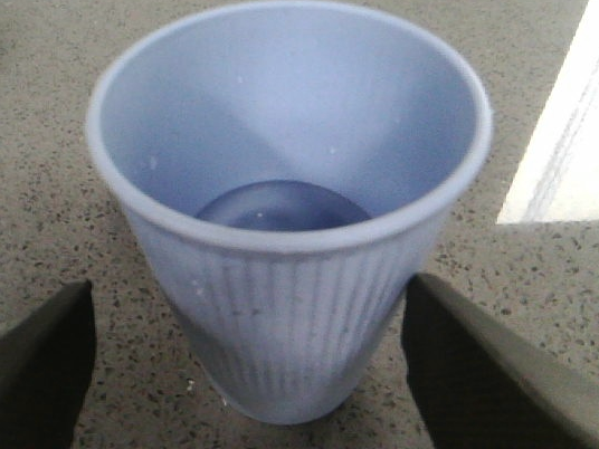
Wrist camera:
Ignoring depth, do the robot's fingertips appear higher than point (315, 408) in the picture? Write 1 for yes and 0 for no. 1
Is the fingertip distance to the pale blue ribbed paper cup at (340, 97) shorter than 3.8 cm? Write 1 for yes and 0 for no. 0
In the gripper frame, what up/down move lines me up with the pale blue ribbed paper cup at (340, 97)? up 3.8 cm
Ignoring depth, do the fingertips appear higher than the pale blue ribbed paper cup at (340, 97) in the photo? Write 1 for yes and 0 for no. 0
